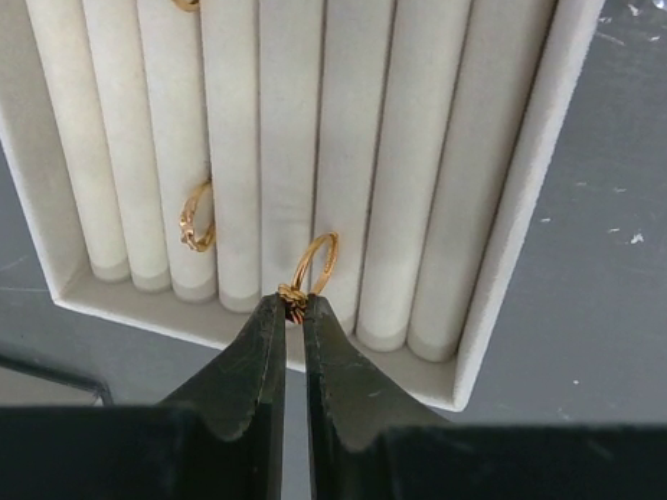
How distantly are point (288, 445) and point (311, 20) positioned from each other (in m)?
0.09

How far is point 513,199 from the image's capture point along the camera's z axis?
12.0 cm

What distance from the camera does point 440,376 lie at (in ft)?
0.53

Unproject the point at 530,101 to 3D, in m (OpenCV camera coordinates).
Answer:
(0.040, -0.030, 0.116)

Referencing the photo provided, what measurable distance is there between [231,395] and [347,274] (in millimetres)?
77

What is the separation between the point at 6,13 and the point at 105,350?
150 millimetres

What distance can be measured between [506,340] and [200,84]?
117mm

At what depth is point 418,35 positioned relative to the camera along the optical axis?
115 millimetres

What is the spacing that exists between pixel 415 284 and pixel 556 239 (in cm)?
3.9

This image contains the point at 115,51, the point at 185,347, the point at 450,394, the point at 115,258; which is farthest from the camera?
the point at 185,347

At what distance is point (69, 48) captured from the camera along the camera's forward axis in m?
0.14

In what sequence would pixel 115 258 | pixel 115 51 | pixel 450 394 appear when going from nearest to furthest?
pixel 115 51, pixel 450 394, pixel 115 258

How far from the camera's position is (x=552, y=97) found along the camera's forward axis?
10.3 cm

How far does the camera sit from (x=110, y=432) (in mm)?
33

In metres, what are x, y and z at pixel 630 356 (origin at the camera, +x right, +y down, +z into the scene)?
(0.086, 0.031, 0.169)

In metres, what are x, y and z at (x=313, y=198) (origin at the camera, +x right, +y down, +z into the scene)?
(-0.005, -0.014, 0.146)

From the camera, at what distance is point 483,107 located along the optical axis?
0.12 m

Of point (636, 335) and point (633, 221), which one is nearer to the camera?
point (633, 221)

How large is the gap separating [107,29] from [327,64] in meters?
0.06

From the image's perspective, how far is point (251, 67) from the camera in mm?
128

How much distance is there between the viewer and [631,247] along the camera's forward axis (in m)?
0.15

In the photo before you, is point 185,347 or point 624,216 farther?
point 185,347

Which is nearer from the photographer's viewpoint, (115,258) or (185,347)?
(115,258)
